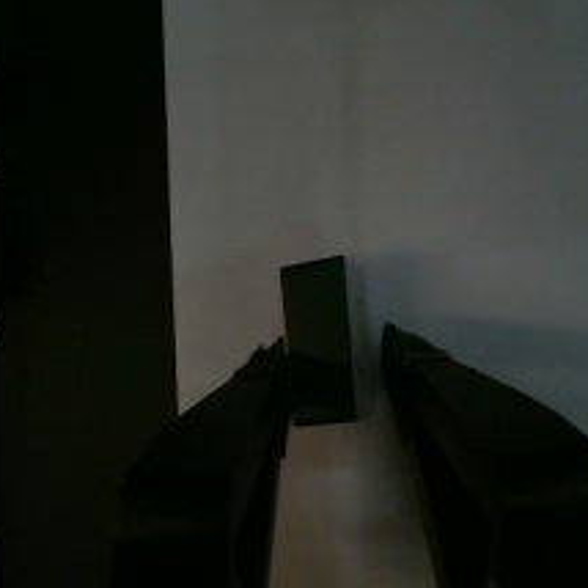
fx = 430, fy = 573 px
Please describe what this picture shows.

In a dimly lit scene, the two dark jaws of a gripper are positioned on either side of a dark, block-shaped object on a pale surface.

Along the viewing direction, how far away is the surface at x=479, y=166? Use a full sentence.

From where the picture was taken, the surface at x=479, y=166 is about 143 mm away.

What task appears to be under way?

Grasping a small object

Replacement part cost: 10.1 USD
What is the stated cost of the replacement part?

The stated cost of the replacement part is 10.1 USD.

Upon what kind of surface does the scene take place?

The scene takes place on a plain, pale surface with a very dark area to its left.

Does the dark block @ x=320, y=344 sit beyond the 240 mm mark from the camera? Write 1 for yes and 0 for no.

0

